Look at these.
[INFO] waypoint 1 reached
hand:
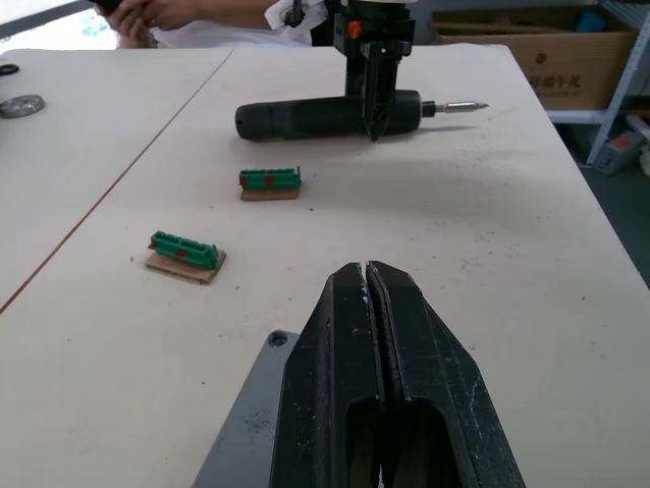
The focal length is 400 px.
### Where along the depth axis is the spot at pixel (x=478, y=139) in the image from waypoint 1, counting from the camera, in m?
Around 0.370 m

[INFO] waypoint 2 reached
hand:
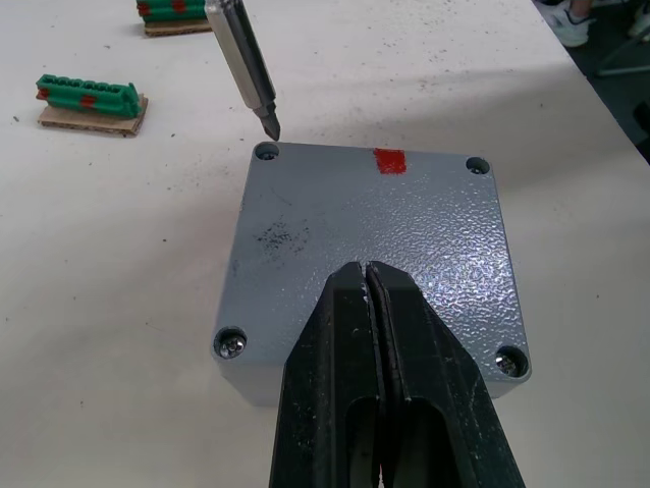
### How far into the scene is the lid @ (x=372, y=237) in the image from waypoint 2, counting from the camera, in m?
Around 0.112 m

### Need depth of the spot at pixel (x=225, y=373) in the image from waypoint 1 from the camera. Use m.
Around 0.212 m

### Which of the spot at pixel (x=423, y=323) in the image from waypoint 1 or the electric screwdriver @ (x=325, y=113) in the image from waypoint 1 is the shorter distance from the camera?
The spot at pixel (x=423, y=323) in the image from waypoint 1

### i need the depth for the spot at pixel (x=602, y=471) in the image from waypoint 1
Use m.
Around 0.167 m

